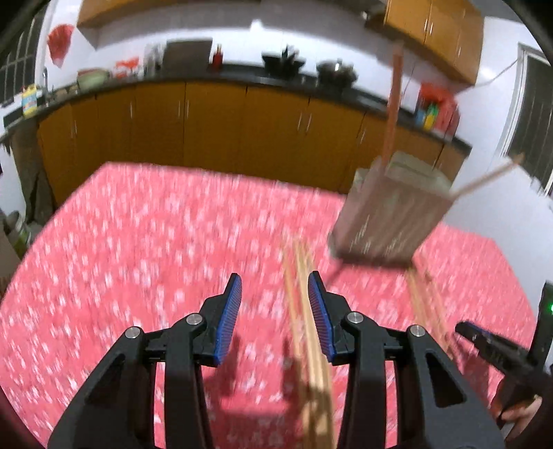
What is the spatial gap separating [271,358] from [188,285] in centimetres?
11.3

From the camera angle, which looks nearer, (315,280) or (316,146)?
(315,280)

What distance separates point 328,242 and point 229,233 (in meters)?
0.138

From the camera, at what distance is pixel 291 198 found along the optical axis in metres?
0.364

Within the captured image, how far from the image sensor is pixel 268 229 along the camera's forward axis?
0.298 metres

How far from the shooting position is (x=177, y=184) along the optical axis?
334 millimetres

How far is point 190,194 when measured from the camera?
1.053 feet

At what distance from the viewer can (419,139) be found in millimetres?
1243

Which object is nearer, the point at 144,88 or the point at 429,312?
the point at 429,312

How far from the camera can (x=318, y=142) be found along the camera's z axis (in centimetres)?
129.6

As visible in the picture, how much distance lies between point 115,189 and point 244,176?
3.892 ft

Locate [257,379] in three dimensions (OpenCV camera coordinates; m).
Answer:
(-0.016, 0.136, 0.150)

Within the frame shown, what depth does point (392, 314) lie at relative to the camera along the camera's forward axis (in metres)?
0.222

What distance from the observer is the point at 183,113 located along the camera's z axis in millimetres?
1111

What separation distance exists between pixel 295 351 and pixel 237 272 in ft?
0.353

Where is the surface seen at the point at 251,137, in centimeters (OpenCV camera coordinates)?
(-15.4, -54.6, 126.2)

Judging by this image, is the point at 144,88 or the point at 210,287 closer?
the point at 210,287

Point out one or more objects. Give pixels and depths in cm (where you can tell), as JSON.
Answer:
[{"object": "grey perforated utensil holder", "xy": [387, 213], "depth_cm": 21.8}, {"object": "pale stick", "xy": [491, 178]}, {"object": "bench", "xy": [138, 241], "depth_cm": 23.2}, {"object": "reddish stick", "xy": [393, 103], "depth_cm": 12.9}]
